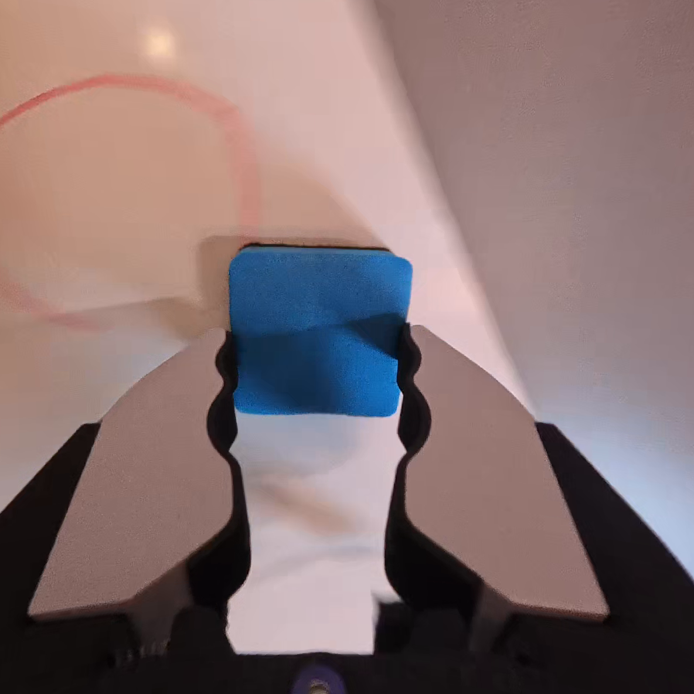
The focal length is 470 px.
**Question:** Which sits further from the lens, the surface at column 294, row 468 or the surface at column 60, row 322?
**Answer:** the surface at column 294, row 468

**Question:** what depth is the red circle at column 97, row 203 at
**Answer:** ~13.4 cm

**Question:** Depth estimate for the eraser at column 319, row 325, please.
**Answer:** ~13.3 cm

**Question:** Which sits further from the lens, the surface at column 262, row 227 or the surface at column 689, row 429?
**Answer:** the surface at column 689, row 429

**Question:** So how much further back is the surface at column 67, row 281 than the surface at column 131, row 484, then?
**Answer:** ~6.3 cm

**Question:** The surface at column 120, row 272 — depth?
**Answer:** ~14.1 cm

